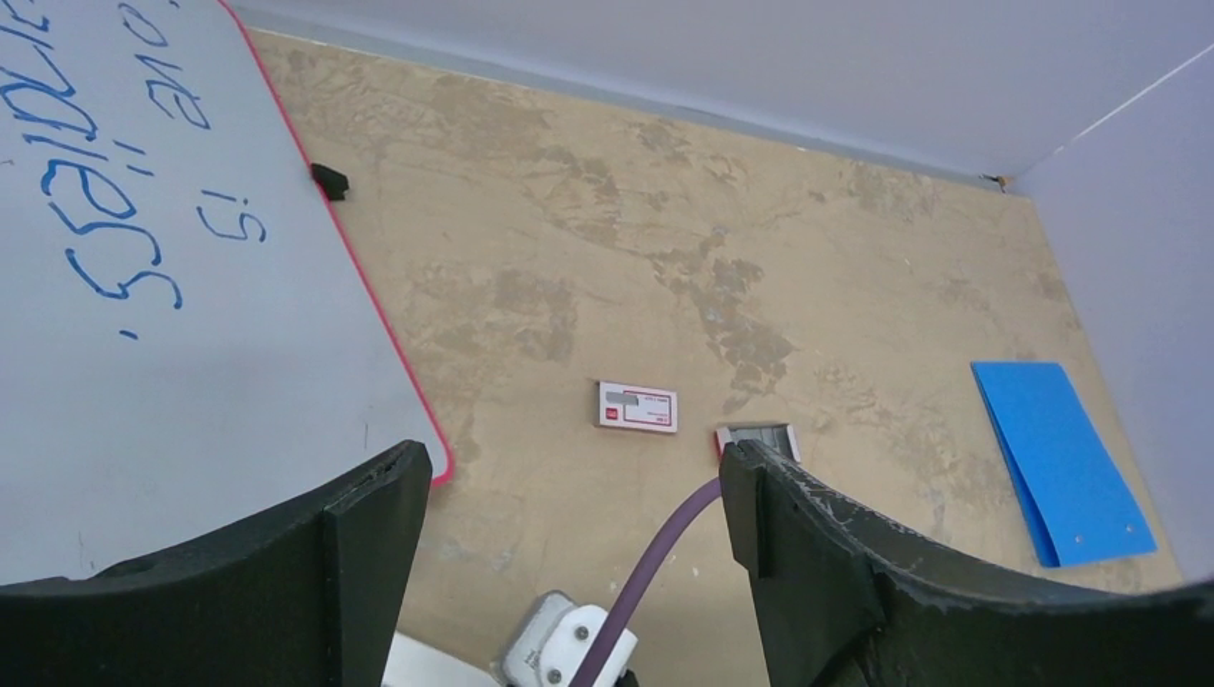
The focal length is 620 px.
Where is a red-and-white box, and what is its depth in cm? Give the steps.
Pixel: (634, 407)
Edge pixels: (599, 403), (676, 412)
Size in the image = √((676 − 599)² + (412 − 403)²) = 78 px
Real size ≈ 6.7 cm
Distance = focal length × real size / size in the image = 620 × 6.7 / 78 = 53.3 cm
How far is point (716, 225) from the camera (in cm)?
64.1
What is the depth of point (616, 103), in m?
0.657
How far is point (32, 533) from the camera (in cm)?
18.4
